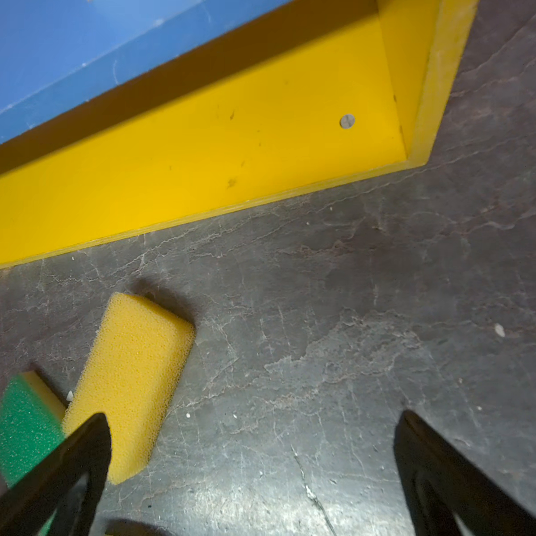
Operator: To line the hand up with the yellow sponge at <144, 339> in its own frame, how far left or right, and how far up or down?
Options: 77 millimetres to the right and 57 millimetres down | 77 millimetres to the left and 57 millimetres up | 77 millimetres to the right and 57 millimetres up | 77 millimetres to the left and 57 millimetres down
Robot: 77 millimetres to the left and 57 millimetres down
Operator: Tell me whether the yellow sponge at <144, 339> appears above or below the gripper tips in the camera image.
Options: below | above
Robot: above
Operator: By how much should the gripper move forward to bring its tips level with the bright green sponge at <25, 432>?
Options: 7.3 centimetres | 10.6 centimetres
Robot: 10.6 centimetres
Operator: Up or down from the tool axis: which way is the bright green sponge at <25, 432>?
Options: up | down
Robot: down
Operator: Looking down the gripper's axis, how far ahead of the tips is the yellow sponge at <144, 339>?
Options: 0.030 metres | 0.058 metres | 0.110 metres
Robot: 0.110 metres
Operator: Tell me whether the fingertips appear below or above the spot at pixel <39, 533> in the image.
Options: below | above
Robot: above
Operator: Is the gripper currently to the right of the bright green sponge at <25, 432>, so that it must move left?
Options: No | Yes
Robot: Yes
